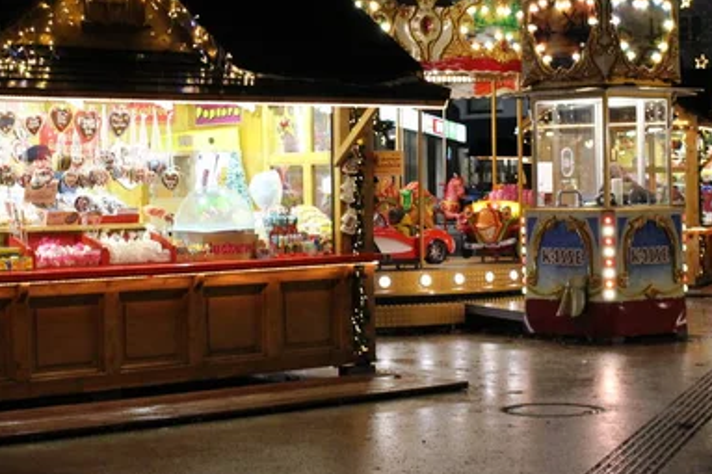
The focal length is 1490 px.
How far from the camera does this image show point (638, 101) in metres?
17.8

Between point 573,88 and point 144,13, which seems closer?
point 144,13

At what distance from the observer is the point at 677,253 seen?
17.5 meters

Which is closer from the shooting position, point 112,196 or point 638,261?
point 112,196

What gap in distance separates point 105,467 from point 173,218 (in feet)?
14.9

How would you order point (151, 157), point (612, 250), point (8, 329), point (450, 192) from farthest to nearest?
point (450, 192)
point (612, 250)
point (151, 157)
point (8, 329)

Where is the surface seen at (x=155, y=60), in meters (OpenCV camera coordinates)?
(-1.67, -1.47, 12.36)

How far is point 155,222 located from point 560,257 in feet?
17.7

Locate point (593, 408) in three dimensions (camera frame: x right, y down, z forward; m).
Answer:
(1.93, 1.39, 12.13)

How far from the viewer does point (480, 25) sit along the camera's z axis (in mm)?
20570

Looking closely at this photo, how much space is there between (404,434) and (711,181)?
28.4 meters

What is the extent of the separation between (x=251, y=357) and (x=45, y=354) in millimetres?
1997

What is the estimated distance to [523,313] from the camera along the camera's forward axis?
18078 mm

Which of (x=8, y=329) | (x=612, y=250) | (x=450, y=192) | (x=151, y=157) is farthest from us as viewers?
(x=450, y=192)

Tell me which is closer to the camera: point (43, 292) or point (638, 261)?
point (43, 292)

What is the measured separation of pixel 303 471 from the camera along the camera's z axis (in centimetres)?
960

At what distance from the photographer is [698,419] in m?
11.5

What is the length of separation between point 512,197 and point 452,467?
15109 millimetres

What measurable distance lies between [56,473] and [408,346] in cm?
800

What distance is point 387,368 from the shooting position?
14734 millimetres

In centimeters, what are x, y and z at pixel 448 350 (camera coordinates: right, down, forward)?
(104, 127, 1677)

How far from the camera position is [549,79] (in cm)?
1764

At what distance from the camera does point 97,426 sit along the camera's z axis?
442 inches
